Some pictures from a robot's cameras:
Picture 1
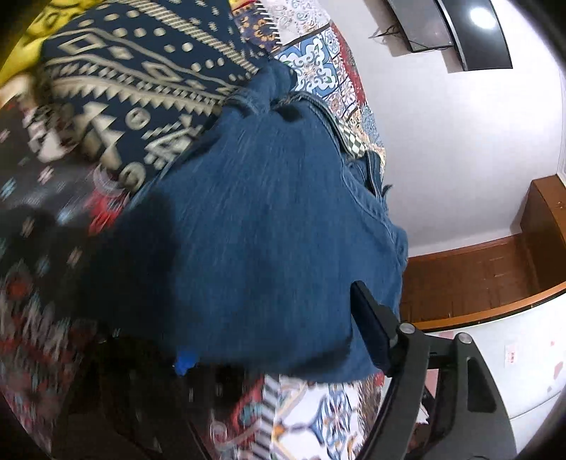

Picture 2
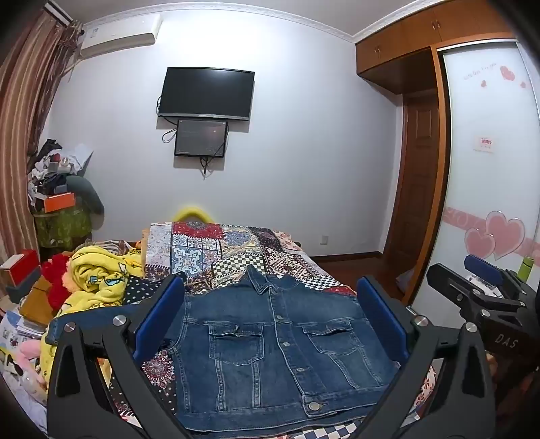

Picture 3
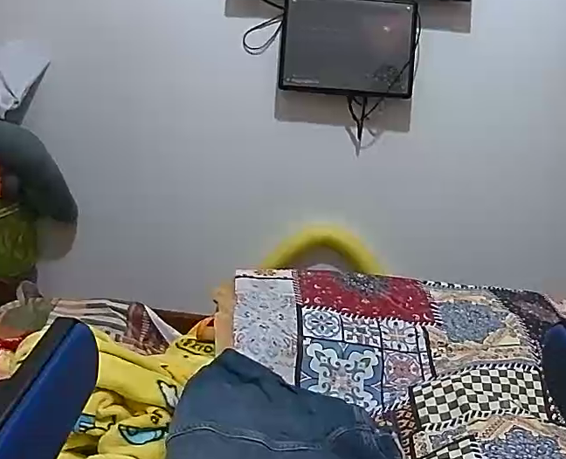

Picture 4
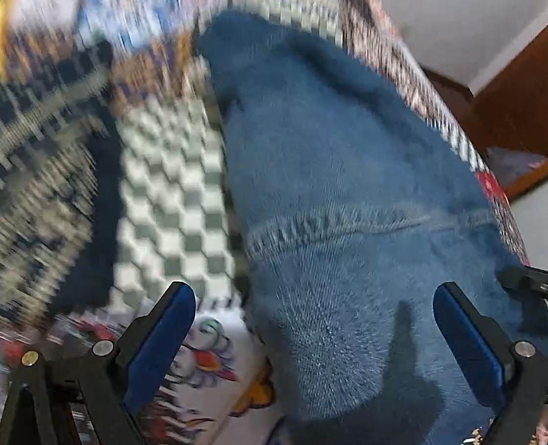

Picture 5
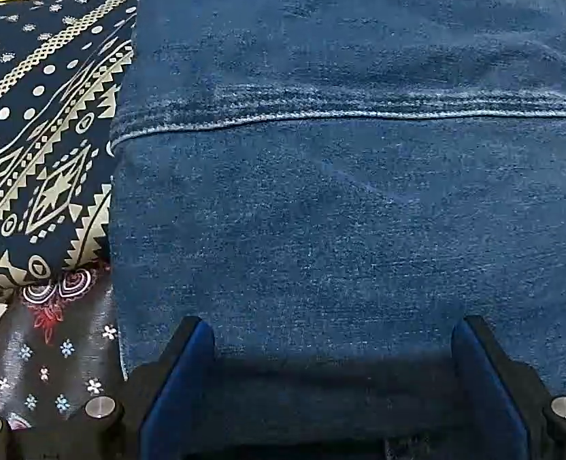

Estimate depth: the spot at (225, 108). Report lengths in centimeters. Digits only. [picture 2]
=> 139.5
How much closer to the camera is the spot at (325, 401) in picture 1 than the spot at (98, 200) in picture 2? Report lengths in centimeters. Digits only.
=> 112.0
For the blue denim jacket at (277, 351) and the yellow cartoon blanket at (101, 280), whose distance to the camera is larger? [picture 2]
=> yellow cartoon blanket
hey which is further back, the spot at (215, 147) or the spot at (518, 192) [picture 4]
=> spot at (518, 192)
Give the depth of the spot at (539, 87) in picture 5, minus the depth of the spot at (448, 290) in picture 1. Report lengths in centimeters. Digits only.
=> -140.0
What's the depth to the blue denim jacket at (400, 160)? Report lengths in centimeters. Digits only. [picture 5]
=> 12.9
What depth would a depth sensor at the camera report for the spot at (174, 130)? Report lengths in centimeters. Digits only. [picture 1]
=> 8.8
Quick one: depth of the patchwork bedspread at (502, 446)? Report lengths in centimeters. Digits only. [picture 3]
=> 55.9
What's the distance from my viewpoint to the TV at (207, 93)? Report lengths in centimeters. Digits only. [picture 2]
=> 131.9
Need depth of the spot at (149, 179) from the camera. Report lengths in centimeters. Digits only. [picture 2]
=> 143.5
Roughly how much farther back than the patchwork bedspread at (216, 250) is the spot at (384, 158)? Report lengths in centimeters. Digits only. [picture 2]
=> 115.7
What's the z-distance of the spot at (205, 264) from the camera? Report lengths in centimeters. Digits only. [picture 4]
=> 18.9
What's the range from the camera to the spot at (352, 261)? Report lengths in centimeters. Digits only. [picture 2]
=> 216.4
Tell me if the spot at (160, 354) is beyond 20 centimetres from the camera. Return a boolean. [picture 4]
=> false
